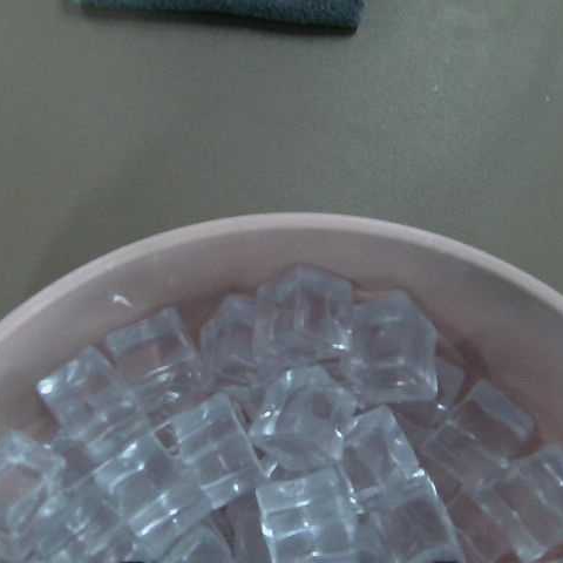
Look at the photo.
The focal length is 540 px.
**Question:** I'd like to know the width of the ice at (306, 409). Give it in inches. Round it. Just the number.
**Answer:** 1

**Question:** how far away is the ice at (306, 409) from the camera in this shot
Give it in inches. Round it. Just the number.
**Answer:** 6

